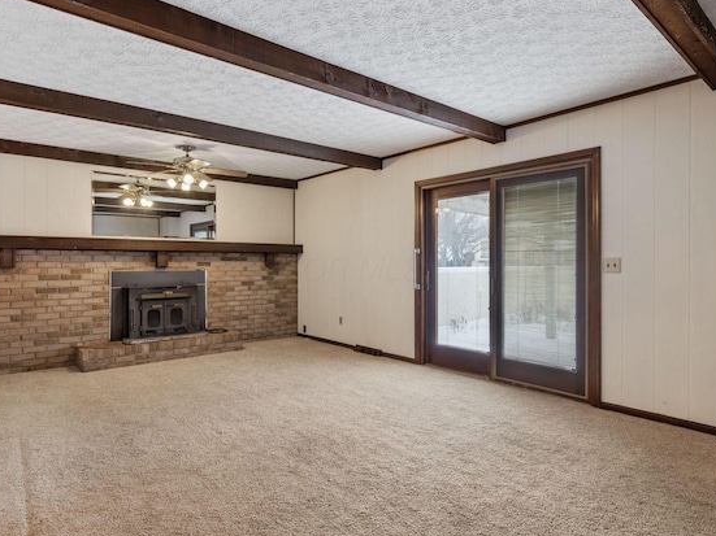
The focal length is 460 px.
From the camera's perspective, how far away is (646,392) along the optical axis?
3.59m

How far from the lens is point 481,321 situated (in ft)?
15.8

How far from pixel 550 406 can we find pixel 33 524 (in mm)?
3552

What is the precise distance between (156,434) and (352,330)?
344 centimetres

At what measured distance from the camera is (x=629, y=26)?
2.62 meters

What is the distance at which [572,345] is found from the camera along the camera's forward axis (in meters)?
4.07

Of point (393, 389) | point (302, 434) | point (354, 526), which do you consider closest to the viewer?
point (354, 526)

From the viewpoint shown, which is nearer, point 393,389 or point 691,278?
point 691,278

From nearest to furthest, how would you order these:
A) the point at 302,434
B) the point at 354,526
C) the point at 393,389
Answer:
the point at 354,526 < the point at 302,434 < the point at 393,389

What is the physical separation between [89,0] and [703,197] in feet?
12.8

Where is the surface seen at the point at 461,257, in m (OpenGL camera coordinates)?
(1.12, 0.11, -5.01)

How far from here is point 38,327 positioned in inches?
199

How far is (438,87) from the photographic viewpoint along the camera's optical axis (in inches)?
136

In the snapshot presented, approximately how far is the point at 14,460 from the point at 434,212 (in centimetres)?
432

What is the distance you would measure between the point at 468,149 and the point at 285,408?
3.15m

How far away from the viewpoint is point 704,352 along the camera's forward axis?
3.31 m

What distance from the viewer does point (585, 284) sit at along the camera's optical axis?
3.95m

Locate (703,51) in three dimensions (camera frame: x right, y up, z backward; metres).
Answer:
(1.94, 1.22, -2.65)

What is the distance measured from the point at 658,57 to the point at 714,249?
136cm

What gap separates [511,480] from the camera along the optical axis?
2.56m

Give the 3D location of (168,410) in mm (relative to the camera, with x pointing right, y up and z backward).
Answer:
(-1549, -1164, -3664)

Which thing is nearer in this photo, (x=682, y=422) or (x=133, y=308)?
(x=682, y=422)

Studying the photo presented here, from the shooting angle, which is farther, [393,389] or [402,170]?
[402,170]
